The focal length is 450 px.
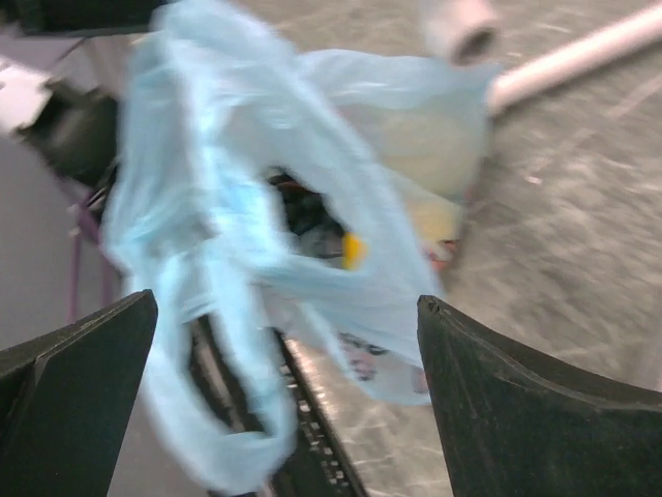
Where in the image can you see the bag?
(205, 186)

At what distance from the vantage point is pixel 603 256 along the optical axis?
13.93 inches

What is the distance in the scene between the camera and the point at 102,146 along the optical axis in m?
0.390

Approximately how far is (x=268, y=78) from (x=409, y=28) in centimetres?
31.4

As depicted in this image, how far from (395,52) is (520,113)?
0.142m

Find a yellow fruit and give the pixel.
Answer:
(354, 250)

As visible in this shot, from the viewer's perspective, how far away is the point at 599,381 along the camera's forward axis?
3.22 inches

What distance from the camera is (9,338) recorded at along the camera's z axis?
50.6cm

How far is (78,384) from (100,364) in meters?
0.011

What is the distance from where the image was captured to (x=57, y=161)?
0.373 meters

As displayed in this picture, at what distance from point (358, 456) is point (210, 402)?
0.143 m

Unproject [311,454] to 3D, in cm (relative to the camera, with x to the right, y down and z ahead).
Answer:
(-1.7, 17.0, 37.2)

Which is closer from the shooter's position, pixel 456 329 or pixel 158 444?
pixel 456 329

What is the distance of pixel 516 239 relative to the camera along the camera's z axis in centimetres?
37.6

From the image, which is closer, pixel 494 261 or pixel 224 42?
pixel 224 42

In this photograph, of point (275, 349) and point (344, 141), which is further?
point (275, 349)

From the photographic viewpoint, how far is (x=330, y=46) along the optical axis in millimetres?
491

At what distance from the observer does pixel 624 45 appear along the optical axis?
37.8cm

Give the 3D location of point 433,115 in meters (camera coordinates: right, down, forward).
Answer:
(0.072, -0.094, 0.324)
